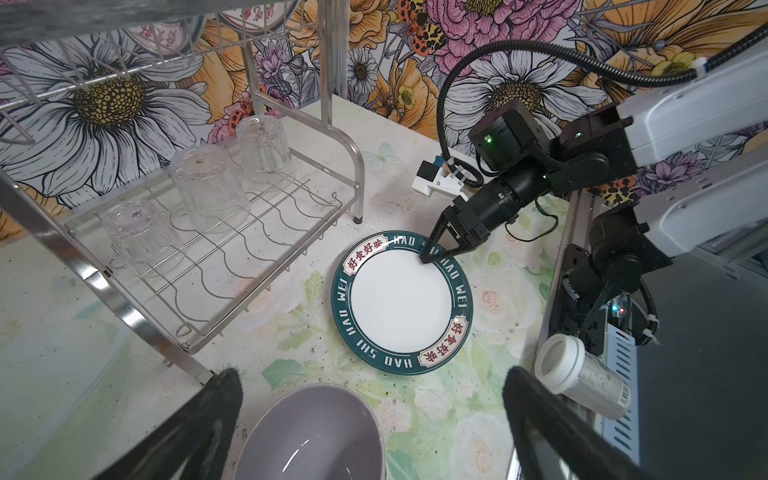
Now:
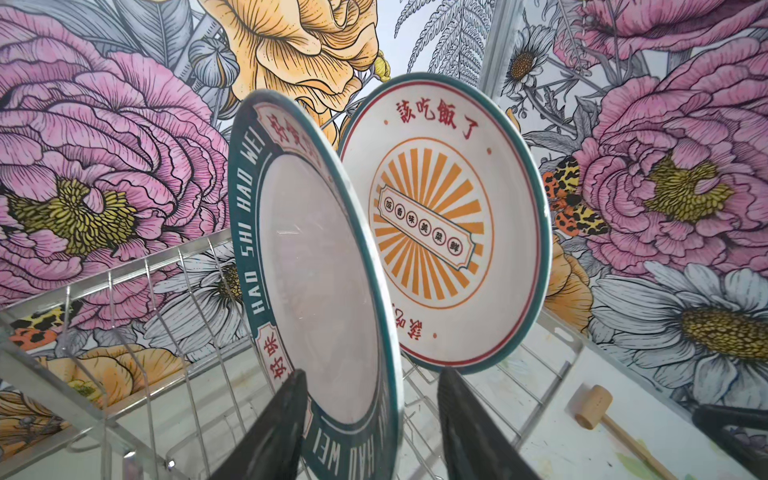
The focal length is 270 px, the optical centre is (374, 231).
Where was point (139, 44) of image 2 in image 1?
out of view
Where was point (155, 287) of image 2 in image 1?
out of view
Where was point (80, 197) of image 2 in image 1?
out of view
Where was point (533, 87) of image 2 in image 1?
out of view
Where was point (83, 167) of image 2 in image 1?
out of view
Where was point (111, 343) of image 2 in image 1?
out of view
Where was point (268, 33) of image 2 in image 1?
out of view
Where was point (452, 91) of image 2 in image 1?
out of view
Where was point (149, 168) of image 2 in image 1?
out of view
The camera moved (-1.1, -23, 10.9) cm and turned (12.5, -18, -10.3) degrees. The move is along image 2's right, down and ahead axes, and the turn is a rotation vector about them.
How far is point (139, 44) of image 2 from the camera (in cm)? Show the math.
Same point in image 1: out of view, so can't triangulate
Estimated depth ≈ 28.4 cm
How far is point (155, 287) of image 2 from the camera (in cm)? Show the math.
Same point in image 1: out of view, so can't triangulate
Estimated depth ≈ 40.5 cm
